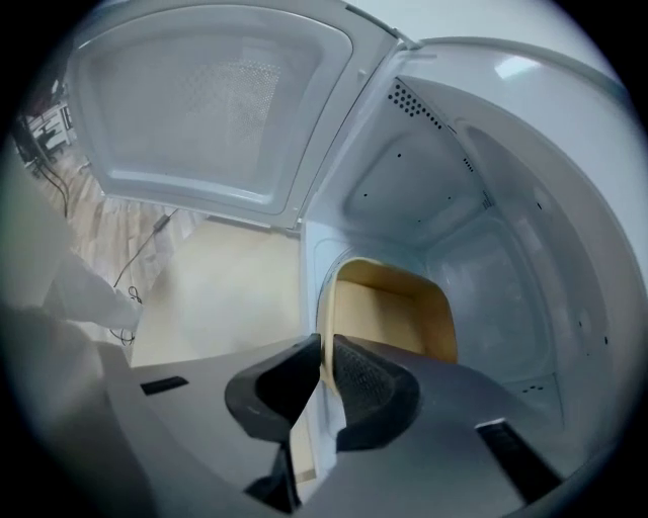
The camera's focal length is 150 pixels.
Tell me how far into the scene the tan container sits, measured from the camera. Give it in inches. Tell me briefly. 6.2 in from the camera.
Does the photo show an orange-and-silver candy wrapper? Nope.
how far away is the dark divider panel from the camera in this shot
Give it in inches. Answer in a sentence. I don't see a dark divider panel.
